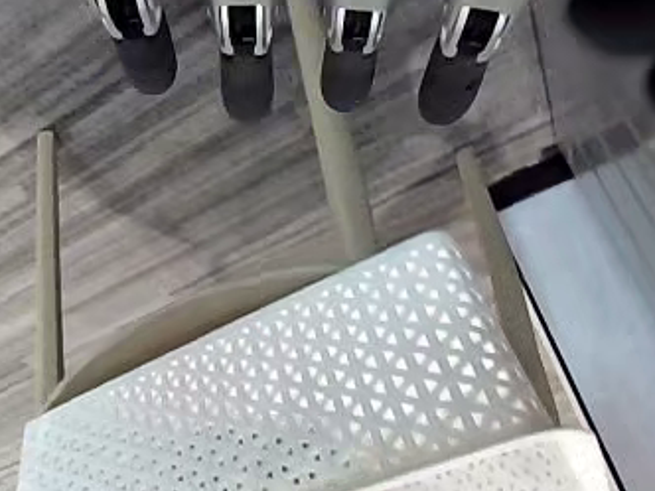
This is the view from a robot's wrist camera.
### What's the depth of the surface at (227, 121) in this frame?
Roughly 30.7 in.

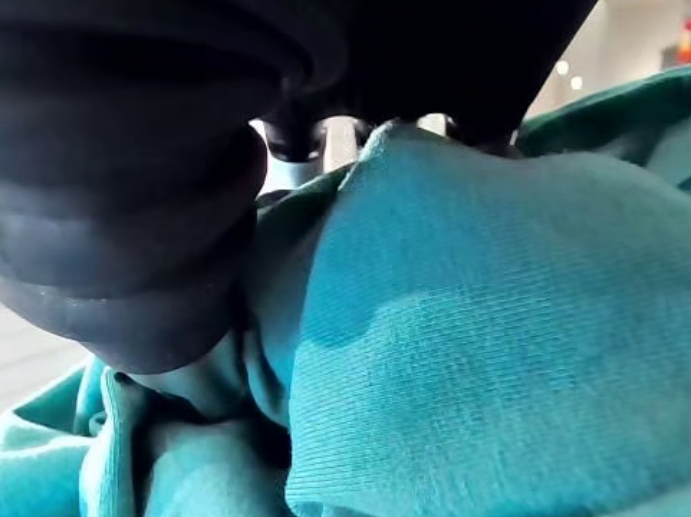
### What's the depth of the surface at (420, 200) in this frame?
Roughly 2.4 in.

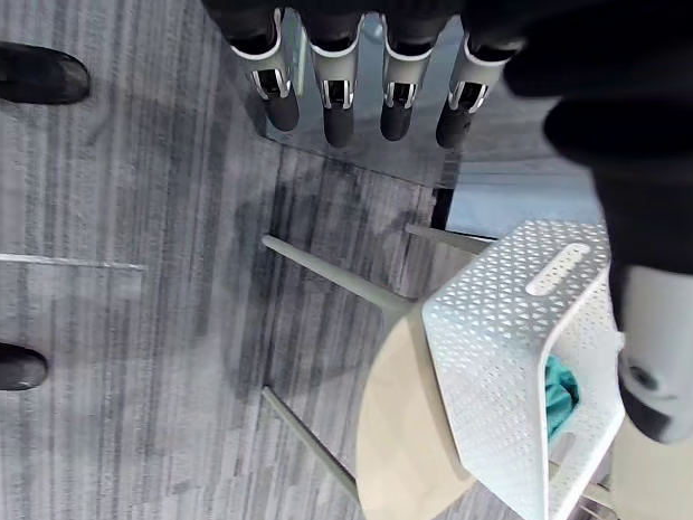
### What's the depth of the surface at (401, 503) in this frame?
Roughly 16.4 in.

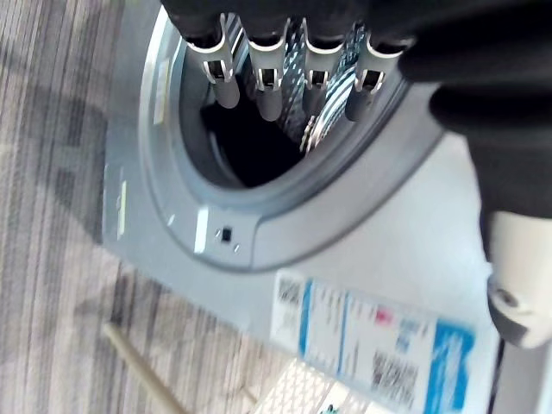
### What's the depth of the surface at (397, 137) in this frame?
Roughly 5.9 in.

